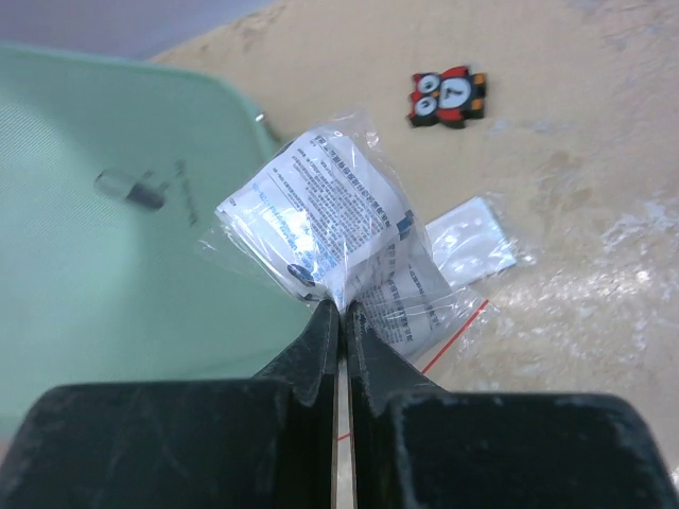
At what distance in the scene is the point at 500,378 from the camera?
0.338 metres

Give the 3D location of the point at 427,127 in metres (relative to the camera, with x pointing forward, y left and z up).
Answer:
(0.404, -0.077, 0.129)

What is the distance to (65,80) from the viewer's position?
27.1 cm

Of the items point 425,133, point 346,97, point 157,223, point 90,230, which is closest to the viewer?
point 90,230

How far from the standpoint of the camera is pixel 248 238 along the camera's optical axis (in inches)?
5.56

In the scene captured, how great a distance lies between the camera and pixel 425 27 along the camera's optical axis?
426 mm

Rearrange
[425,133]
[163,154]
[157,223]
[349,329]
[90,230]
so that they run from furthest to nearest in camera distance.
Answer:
[425,133] → [163,154] → [157,223] → [90,230] → [349,329]

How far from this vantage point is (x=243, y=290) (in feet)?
0.953

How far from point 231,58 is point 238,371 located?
421 mm

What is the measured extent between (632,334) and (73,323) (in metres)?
0.376

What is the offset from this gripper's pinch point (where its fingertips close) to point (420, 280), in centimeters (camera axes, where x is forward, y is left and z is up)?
(1.0, -2.9, 1.0)

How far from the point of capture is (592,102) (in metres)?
0.349

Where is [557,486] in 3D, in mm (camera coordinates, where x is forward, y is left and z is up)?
(29, -15, -16)

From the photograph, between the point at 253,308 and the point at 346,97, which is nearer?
the point at 253,308

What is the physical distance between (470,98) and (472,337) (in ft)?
0.697

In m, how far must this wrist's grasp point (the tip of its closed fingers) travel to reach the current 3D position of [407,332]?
0.026

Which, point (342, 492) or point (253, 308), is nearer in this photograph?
point (253, 308)

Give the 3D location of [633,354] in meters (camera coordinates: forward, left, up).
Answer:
(0.305, -0.212, -0.069)

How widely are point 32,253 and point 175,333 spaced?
9.0cm

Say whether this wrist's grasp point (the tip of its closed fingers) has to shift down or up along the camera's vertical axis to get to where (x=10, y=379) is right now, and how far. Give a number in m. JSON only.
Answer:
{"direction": "down", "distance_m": 0.044}

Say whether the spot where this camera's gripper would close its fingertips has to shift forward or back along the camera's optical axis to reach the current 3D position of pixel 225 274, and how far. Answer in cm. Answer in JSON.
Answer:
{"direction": "forward", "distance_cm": 13.6}

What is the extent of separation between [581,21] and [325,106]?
25.3 centimetres

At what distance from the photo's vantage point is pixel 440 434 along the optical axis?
0.103 ft

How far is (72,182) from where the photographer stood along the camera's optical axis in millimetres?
250

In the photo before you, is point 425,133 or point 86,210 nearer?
point 86,210

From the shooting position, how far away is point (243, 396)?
0.033 meters

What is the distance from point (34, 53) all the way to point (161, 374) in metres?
0.226
